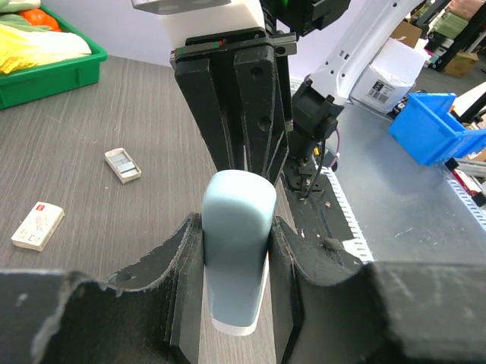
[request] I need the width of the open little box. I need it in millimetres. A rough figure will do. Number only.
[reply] 34
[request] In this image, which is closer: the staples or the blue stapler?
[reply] blue stapler
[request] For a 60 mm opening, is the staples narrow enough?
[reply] Yes
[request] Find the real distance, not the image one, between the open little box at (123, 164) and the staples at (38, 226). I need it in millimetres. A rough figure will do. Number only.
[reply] 144
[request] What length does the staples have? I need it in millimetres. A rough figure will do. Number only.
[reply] 58
